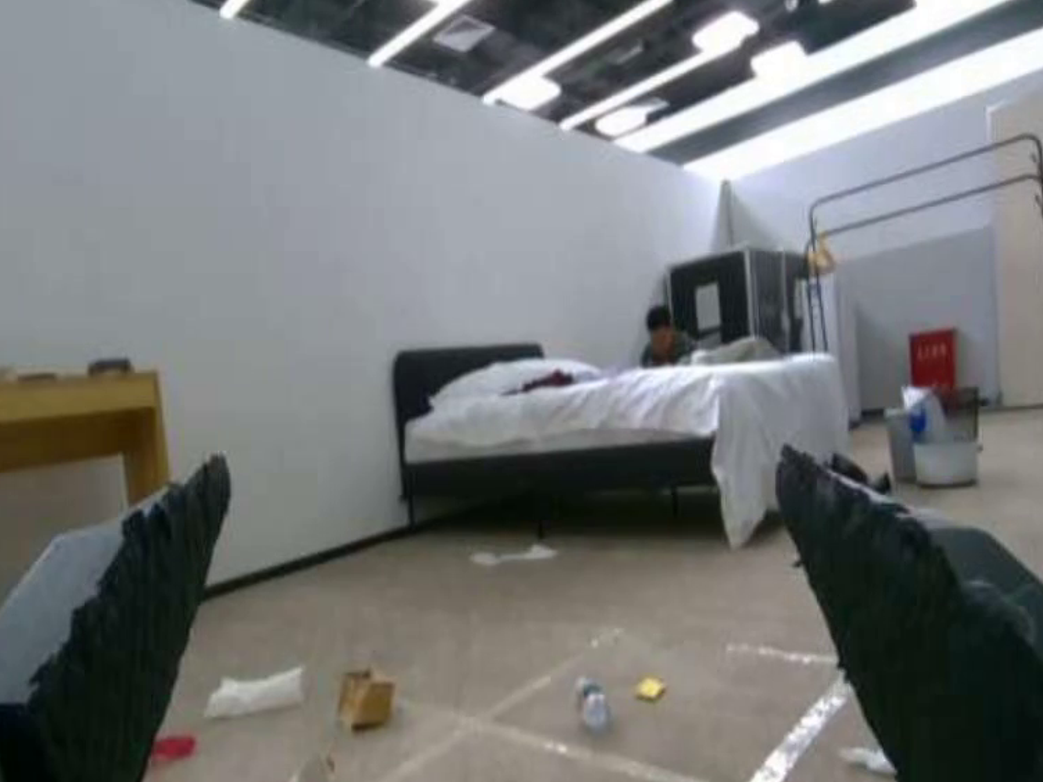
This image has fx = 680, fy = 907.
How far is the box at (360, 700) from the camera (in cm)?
169.4
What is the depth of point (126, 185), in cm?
297.0
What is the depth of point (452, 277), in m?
4.394
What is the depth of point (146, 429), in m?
2.643
